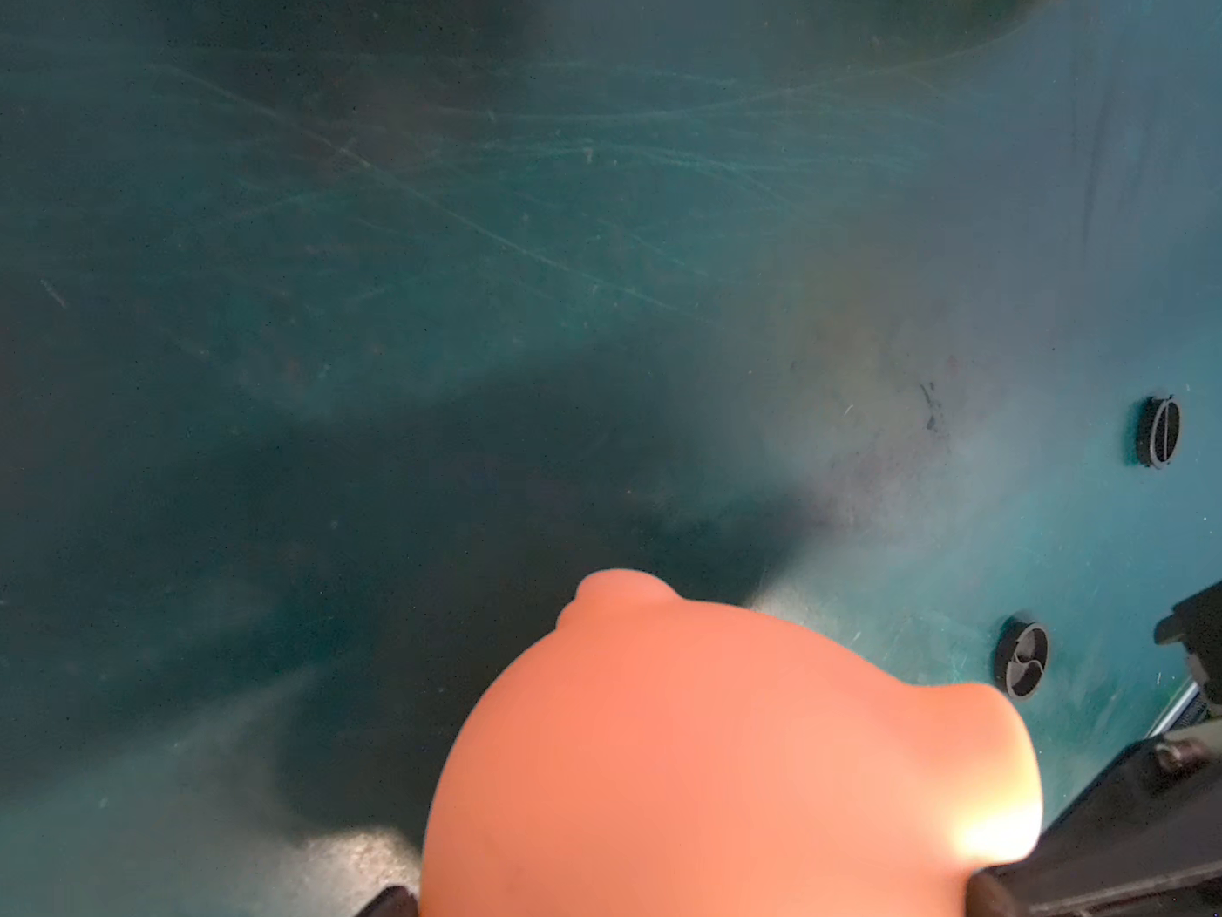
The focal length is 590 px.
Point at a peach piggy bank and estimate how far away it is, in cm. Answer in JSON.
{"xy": [720, 818], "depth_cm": 8.2}
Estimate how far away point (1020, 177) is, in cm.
21.3
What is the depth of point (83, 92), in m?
0.092
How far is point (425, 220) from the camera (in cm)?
11.9
